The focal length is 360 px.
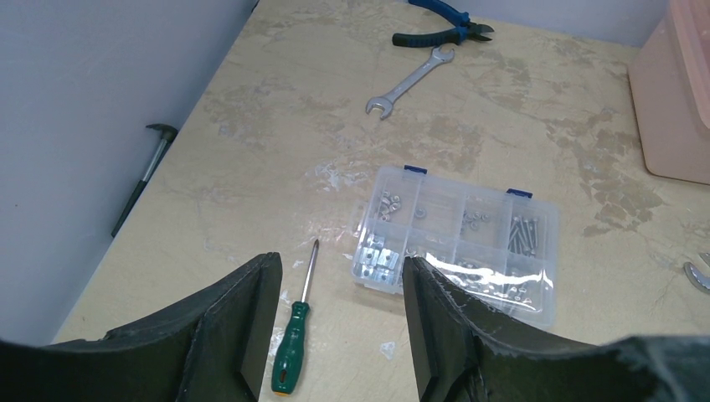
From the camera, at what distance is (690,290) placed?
390 millimetres

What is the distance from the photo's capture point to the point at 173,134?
1.630 feet

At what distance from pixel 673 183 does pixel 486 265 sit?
286 mm

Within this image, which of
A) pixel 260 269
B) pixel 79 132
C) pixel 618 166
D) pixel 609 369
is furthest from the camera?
pixel 618 166

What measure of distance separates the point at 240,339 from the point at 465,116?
0.458 meters

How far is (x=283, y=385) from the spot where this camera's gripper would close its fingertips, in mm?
242

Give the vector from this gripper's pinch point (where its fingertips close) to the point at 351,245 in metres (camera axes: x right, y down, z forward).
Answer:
(-0.003, 0.023, 0.265)

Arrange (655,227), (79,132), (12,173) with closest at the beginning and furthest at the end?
(12,173)
(79,132)
(655,227)

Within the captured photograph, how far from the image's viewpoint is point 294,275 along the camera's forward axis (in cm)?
39.9

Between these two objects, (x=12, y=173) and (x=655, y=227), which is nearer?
(x=12, y=173)

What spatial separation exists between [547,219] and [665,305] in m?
0.157

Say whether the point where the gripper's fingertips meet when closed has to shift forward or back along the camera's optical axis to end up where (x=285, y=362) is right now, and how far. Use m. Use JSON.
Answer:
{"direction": "forward", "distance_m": 0.191}

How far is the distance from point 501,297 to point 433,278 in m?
0.277

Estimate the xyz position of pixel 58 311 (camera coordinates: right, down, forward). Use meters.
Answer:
(-0.348, 0.124, 0.409)

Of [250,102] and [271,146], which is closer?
[271,146]

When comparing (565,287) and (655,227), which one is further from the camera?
(655,227)

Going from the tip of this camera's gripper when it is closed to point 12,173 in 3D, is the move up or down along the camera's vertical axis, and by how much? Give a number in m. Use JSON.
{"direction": "up", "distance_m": 0.052}

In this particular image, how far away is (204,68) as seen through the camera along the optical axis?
0.547m

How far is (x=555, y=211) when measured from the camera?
38.6cm

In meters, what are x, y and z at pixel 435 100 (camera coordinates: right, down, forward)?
(0.105, -0.146, 0.503)

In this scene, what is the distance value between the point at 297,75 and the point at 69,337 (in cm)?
41.8

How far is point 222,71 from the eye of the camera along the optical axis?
0.527m

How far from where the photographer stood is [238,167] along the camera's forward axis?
18.02 inches

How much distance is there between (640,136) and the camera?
474 millimetres

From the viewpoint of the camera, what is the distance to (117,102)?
41.9 centimetres

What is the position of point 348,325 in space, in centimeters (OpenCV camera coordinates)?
(-1.3, 12.7, 37.7)

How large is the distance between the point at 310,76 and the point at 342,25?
11.6 cm
